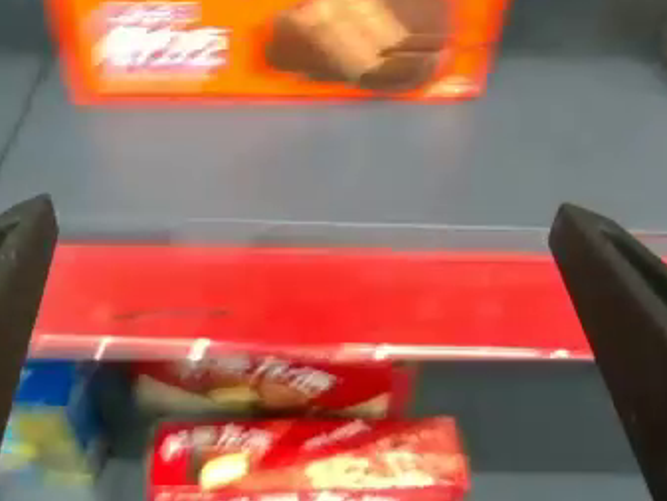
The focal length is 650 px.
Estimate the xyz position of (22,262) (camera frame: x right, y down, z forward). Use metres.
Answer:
(-0.049, 0.002, 0.098)

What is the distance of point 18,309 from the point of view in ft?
0.316

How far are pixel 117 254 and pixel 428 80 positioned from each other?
0.516 feet

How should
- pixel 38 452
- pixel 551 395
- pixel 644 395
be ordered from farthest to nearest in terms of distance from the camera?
pixel 551 395, pixel 38 452, pixel 644 395

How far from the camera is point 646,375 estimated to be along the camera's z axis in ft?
0.323

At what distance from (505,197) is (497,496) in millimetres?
404

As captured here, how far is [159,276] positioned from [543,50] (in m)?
0.223

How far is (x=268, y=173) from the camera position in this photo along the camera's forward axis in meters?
0.254

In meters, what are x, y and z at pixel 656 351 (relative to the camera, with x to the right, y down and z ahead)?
(0.045, 0.014, 0.095)

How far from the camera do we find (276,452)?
504 millimetres

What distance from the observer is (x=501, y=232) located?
24.7 cm

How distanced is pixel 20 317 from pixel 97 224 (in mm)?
137

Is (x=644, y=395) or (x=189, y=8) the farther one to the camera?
(x=189, y=8)

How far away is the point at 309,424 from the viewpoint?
522 millimetres

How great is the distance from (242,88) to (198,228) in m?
0.085

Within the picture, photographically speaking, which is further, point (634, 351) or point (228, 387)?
point (228, 387)

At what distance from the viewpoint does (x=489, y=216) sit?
0.251m

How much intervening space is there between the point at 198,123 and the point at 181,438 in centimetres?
31.7

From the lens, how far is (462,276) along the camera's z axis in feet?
0.794

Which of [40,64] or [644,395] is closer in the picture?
[644,395]

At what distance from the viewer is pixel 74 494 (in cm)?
53.7

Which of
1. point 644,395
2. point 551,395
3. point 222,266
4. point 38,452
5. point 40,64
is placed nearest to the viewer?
point 644,395

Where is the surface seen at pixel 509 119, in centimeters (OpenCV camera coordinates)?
(7.6, -5.7, 29.2)
